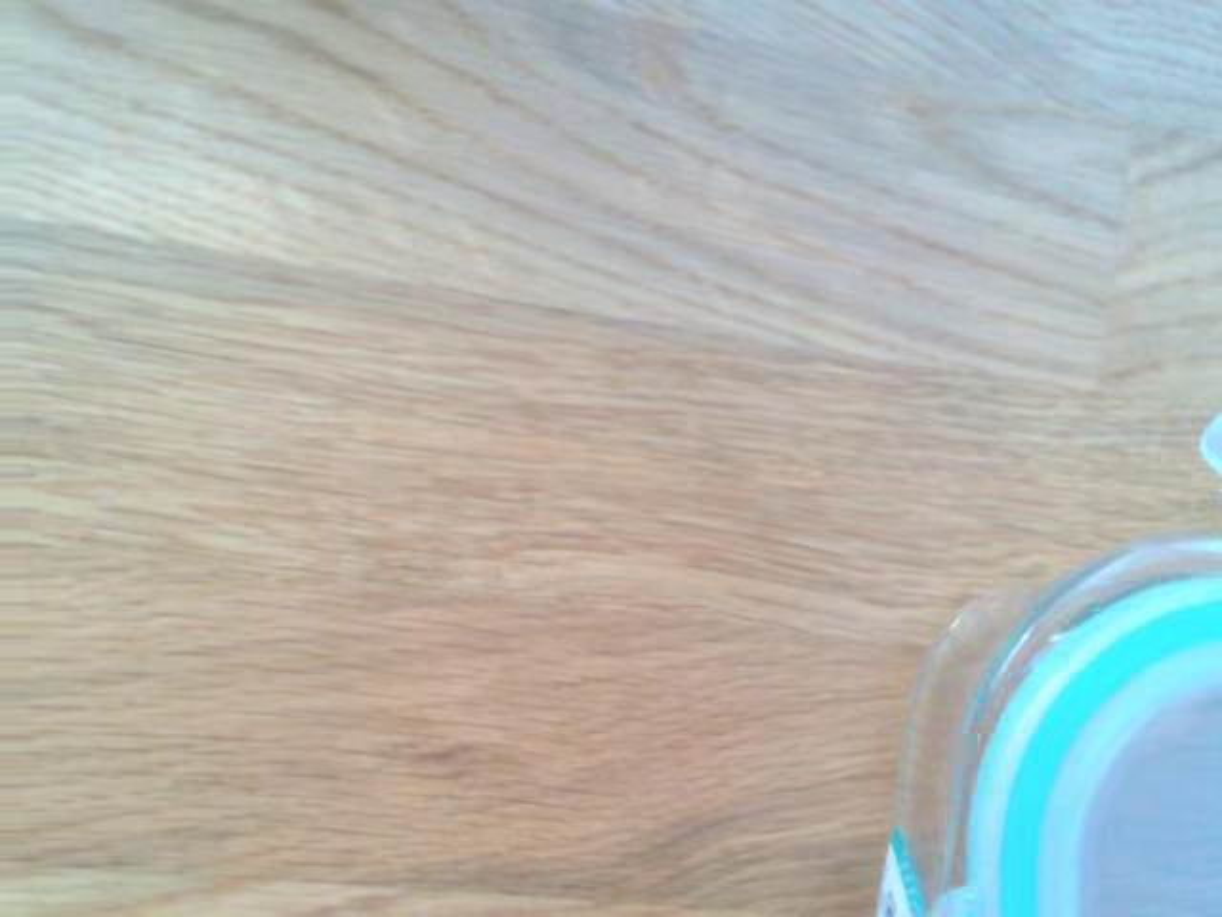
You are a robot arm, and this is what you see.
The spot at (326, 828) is zero centimetres above the work surface.
